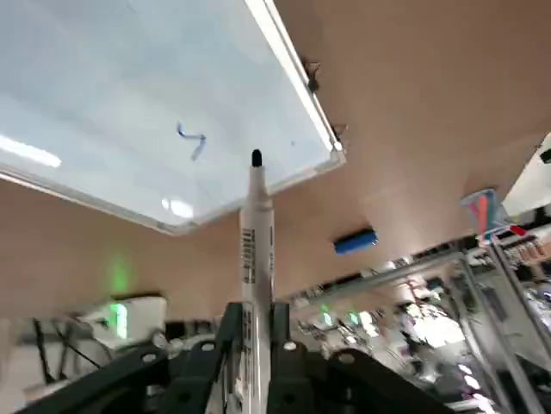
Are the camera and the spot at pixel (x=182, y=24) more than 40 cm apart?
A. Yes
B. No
B.
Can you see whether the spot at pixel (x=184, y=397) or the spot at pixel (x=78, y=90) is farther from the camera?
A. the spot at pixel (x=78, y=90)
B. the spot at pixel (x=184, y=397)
A.
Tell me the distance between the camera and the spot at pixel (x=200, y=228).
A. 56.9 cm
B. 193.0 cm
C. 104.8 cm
A.
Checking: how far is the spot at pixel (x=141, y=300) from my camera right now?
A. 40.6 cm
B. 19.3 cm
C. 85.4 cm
C.
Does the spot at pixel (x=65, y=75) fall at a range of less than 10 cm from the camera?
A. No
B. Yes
A.
